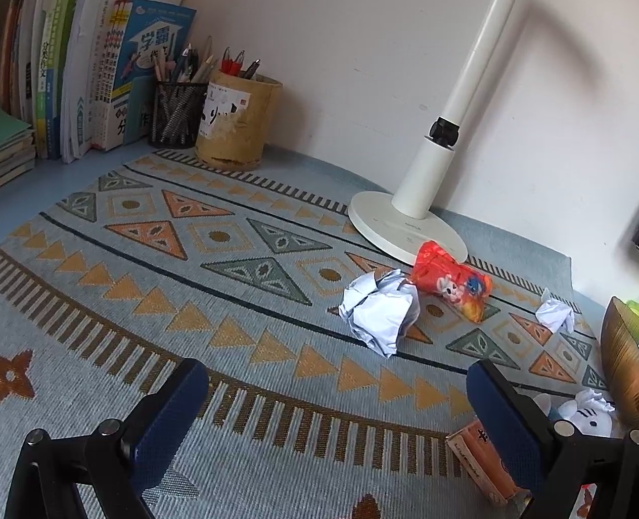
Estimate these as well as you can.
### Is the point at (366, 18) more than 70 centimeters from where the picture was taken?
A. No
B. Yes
A

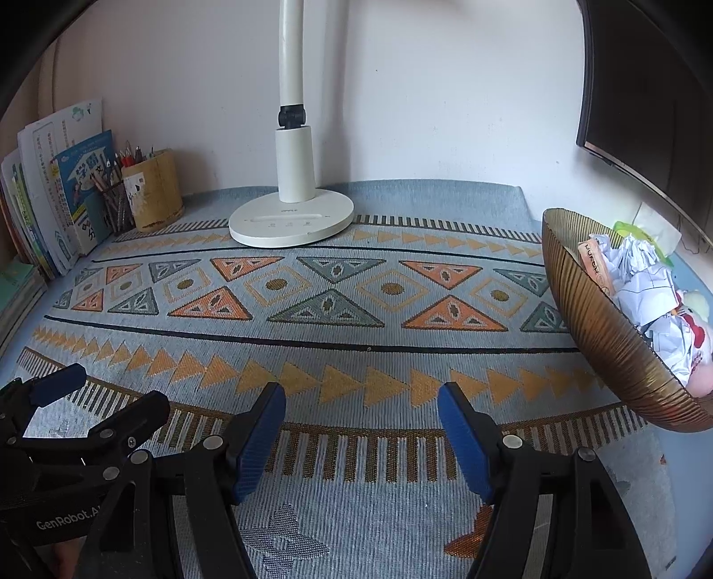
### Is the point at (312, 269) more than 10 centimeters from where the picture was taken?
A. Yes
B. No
A

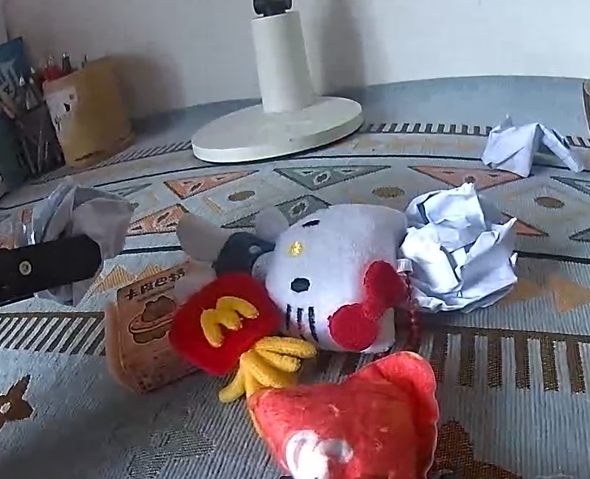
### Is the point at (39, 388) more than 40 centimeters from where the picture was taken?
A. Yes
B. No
B

